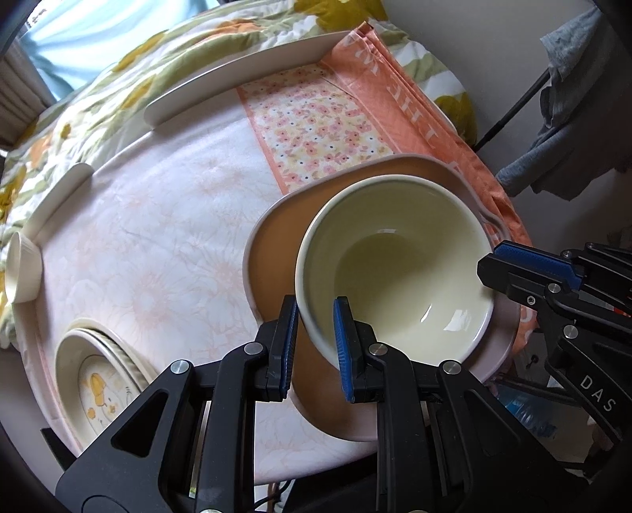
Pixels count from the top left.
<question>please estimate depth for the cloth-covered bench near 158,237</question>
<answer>18.9 cm</answer>
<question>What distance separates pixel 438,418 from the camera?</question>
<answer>5.3 cm</answer>
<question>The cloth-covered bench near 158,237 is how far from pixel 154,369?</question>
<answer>12.2 cm</answer>
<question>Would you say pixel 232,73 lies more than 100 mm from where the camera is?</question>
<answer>yes</answer>
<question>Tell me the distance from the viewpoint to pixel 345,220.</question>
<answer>12.8 cm</answer>
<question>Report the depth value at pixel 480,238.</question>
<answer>11.2 cm</answer>
